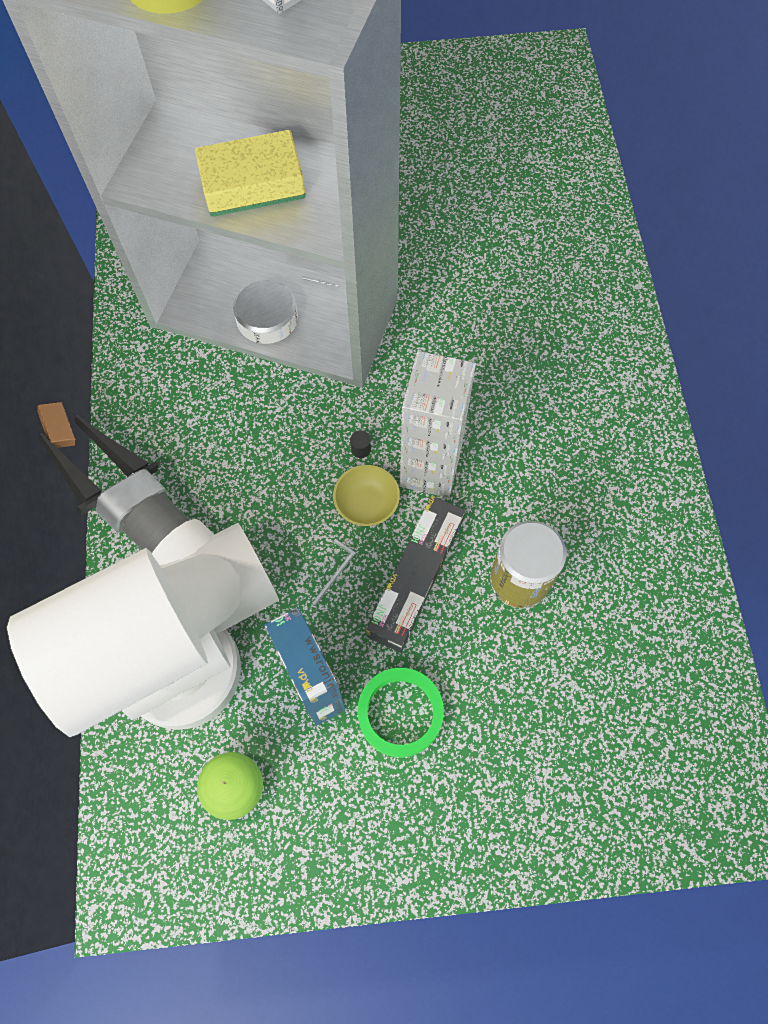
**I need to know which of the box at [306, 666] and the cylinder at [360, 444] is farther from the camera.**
the cylinder

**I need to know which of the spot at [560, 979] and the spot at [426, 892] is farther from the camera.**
the spot at [560, 979]

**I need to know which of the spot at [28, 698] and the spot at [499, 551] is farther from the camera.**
the spot at [28, 698]

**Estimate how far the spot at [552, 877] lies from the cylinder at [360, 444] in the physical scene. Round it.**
It's about 55 centimeters.

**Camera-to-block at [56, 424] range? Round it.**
Roughly 104 centimeters.

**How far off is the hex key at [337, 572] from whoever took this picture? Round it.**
It's roughly 106 centimeters from the lens.

